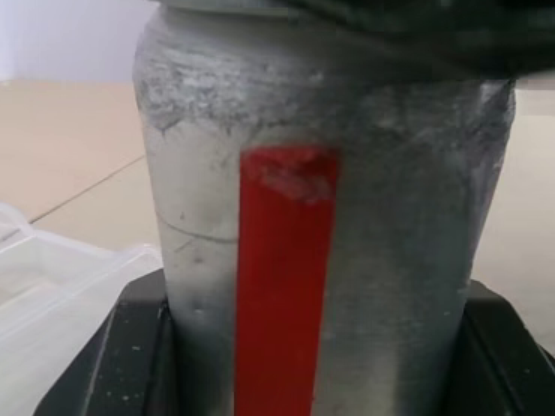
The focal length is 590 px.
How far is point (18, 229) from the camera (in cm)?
30.2
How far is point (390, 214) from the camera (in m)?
0.060
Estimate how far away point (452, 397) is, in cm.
7.9
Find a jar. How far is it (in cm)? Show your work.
Location: (315, 323)
Endpoints: (165, 268), (477, 242)
Size in pixels = sqrt((477 - 165)**2 + (268 - 242)**2) = 313 px
Real size ~ 3.7 cm
Depth = focal length * real size / size in pixels = 590 * 3.7 / 313 = 7.0 cm
